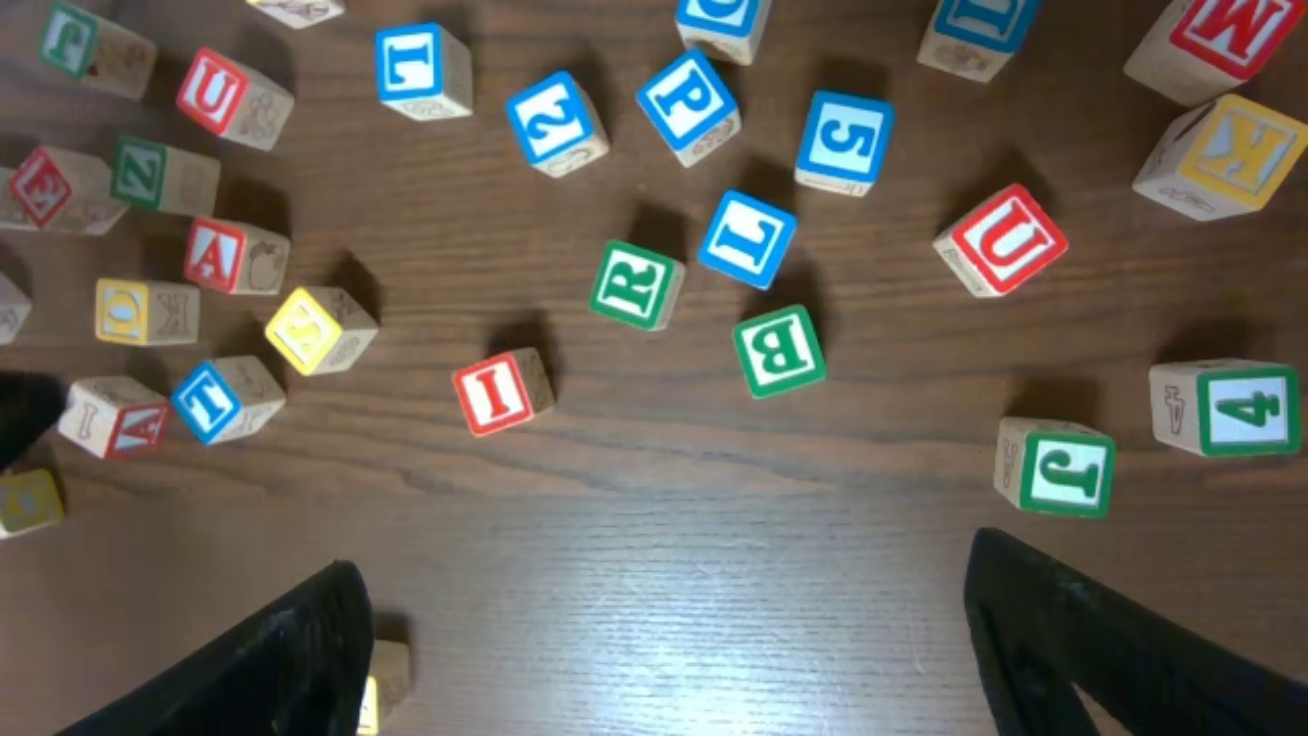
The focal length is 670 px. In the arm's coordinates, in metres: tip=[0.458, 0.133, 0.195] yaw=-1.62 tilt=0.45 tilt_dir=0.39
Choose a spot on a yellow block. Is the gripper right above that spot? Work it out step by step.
Yellow block: at (1241, 156)
Spot straight below the gripper: (740, 432)
Offset right in the picture ≈ 0.169 m
Offset up in the picture ≈ 0.103 m
Picture right, in the arm's axes = (cos(yaw), sin(yaw)) = (cos(-1.62), sin(-1.62)) = (-0.049, -0.999)
Picture up, in the arm's axes = (-sin(yaw), cos(yaw)) = (0.999, -0.049)
Move = offset right × picture right + offset up × picture up = 0.169 × (-0.049, -0.999) + 0.103 × (0.999, -0.049) = (0.095, -0.174) m
New position = tip + move = (0.458, 0.133) + (0.095, -0.174) = (0.553, -0.041) m
Length of the move = √(0.095² + (-0.174)²) = 0.198 m
Lined up (within 0.02 m)? 0.198 ≥ 0.02, so no
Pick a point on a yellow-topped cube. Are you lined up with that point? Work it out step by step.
Yellow-topped cube: at (319, 330)
Spot straight below the gripper: (740, 432)
Offset right in the picture ≈ -0.184 m
Offset up in the picture ≈ 0.044 m
Picture right, in the arm's axes = (cos(yaw), sin(yaw)) = (cos(-1.62), sin(-1.62)) = (-0.049, -0.999)
Picture up, in the arm's axes = (-sin(yaw), cos(yaw)) = (0.999, -0.049)
Move = offset right × picture right + offset up × picture up = -0.184 × (-0.049, -0.999) + 0.044 × (0.999, -0.049) = (0.053, 0.182) m
New position = tip + move = (0.458, 0.133) + (0.053, 0.182) = (0.511, 0.315) m
Length of the move = √(0.053² + 0.182²) = 0.190 m
Lined up (within 0.02 m)? 0.190 ≥ 0.02, so no
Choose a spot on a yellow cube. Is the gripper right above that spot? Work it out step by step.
Yellow cube: at (29, 493)
Spot straight below the gripper: (740, 432)
Offset right in the picture ≈ -0.382 m
Offset up in the picture ≈ -0.046 m
Picture right, in the arm's axes = (cos(yaw), sin(yaw)) = (cos(-1.62), sin(-1.62)) = (-0.049, -0.999)
Picture up, in the arm's axes = (-sin(yaw), cos(yaw)) = (0.999, -0.049)
Move = offset right × picture right + offset up × picture up = -0.382 × (-0.049, -0.999) + (-0.046) × (0.999, -0.049) = (-0.027, 0.384) m
New position = tip + move = (0.458, 0.133) + (-0.027, 0.384) = (0.431, 0.517) m
Length of the move = √((-0.027)² + 0.384²) = 0.385 m
Lined up (within 0.02 m)? 0.385 ≥ 0.02, so no
